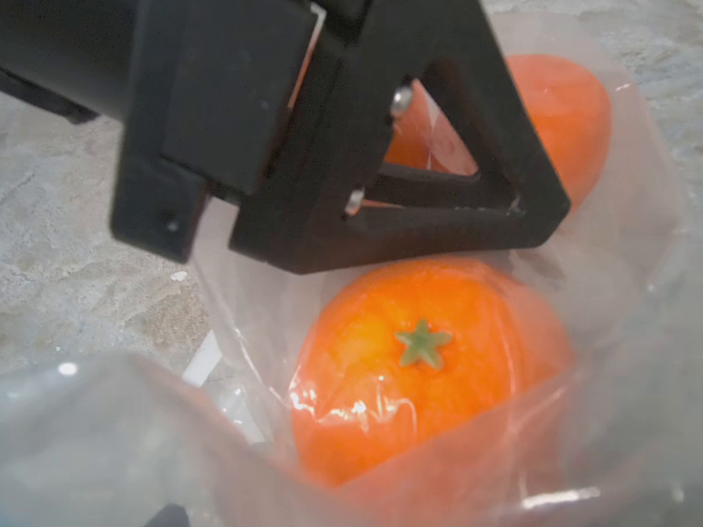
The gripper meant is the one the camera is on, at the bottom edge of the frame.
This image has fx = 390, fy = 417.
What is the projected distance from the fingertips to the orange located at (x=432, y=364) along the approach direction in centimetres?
1.8 centimeters
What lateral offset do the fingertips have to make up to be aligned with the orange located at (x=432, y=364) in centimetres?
1.5 centimeters right
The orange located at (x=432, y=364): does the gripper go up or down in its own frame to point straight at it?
up
